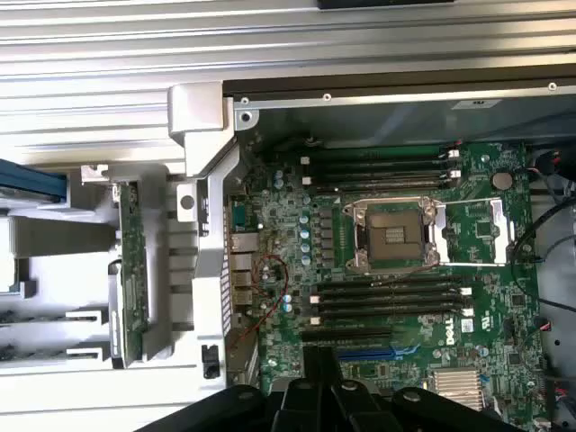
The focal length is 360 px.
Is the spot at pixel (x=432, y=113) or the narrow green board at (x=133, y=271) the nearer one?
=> spot at pixel (x=432, y=113)
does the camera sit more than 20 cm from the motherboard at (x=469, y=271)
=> yes
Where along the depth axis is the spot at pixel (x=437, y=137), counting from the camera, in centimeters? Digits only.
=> 34.0
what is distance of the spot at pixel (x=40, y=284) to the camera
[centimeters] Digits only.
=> 37.1
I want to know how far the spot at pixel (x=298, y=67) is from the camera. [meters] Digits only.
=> 0.390
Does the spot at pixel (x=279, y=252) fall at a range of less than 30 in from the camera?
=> yes
